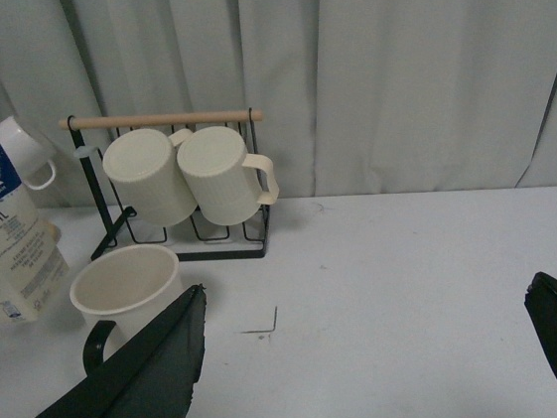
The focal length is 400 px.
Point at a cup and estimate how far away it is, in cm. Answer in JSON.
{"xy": [216, 166], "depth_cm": 41.7}
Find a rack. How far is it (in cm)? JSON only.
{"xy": [225, 245], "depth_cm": 53.1}
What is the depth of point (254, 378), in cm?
36.5
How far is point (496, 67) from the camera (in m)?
0.515
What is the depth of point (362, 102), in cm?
53.5
